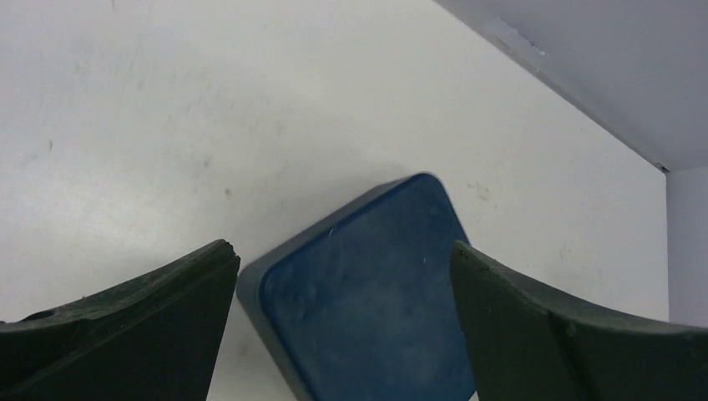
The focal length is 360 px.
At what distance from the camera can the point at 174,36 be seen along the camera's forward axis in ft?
0.912

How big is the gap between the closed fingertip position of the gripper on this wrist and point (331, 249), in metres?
0.107

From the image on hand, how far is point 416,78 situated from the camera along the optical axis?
40.2 cm

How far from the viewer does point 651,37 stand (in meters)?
0.455

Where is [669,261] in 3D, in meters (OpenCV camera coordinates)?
(0.622, 0.109, 0.700)

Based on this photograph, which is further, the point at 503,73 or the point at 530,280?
the point at 503,73

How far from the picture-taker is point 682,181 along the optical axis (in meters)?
0.729

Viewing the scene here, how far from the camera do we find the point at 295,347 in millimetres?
230

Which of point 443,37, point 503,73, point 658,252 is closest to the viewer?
point 443,37

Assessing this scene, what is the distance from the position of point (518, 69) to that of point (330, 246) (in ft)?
1.355

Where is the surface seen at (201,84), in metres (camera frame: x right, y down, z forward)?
(-0.119, -0.095, 0.284)

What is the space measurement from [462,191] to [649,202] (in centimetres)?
48.9

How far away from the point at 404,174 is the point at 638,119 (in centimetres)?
51.1

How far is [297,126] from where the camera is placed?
1.055 ft

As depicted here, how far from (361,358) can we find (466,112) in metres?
0.316

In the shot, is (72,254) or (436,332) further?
(436,332)

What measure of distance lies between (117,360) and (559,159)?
58.3 centimetres

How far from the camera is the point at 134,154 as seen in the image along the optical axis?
0.836 feet

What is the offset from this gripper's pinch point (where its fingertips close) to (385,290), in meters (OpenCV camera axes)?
(0.030, 0.047, 0.121)

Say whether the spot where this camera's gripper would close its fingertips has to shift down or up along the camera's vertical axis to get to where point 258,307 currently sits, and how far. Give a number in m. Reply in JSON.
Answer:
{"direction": "down", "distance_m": 0.047}

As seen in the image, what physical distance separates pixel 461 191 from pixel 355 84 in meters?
0.171

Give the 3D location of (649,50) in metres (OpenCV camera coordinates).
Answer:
(0.397, -0.206, 0.476)

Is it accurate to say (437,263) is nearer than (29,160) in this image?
No

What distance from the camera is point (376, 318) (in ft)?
0.865

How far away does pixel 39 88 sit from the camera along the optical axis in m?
0.232

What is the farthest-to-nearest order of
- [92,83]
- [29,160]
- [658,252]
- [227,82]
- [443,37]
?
[658,252]
[443,37]
[227,82]
[92,83]
[29,160]

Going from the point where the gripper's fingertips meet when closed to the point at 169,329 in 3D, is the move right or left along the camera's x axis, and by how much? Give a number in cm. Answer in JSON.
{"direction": "left", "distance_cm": 4.3}
